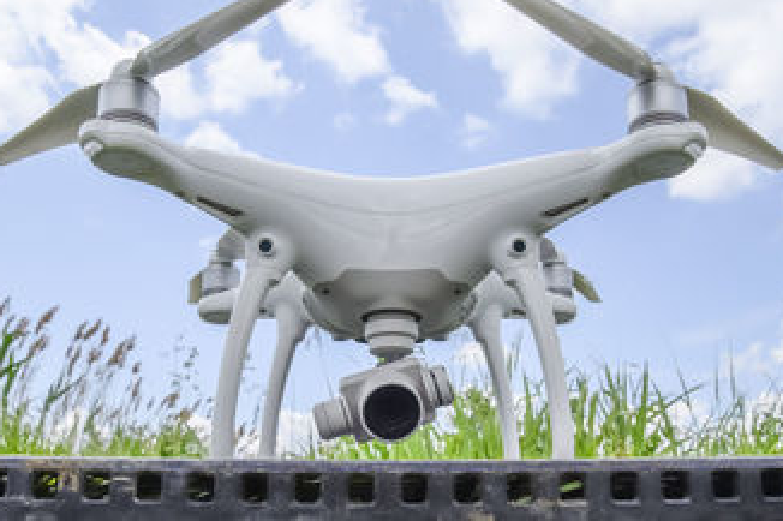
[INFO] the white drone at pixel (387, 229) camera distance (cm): 64.1
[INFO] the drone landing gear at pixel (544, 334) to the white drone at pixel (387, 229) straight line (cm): 8.8
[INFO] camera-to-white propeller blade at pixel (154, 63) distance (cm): 64.0
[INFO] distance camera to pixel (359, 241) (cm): 64.2
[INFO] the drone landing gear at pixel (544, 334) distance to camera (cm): 62.0
